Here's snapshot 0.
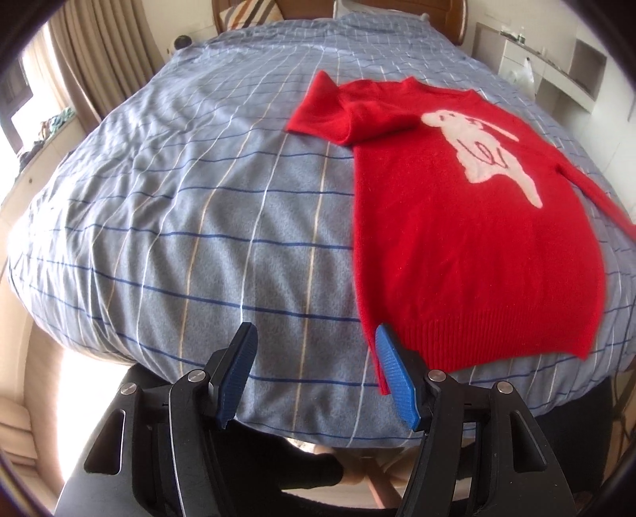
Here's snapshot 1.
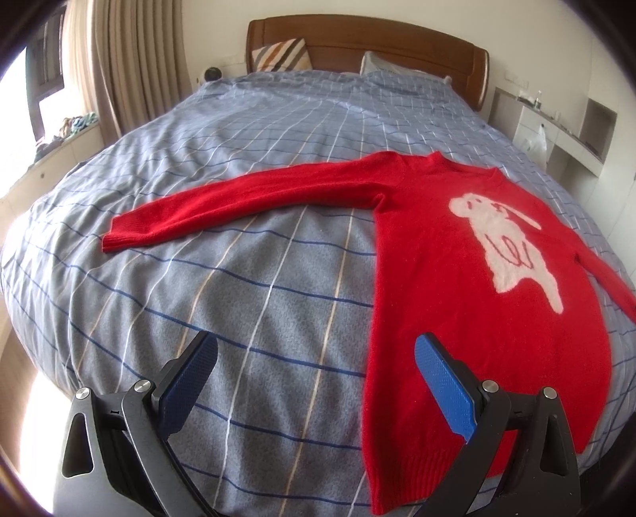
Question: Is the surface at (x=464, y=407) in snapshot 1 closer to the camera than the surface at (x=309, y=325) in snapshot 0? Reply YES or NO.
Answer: YES

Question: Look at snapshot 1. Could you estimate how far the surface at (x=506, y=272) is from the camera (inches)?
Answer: About 7.2 inches

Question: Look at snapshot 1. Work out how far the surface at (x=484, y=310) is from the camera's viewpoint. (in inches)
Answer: About 6.2 inches

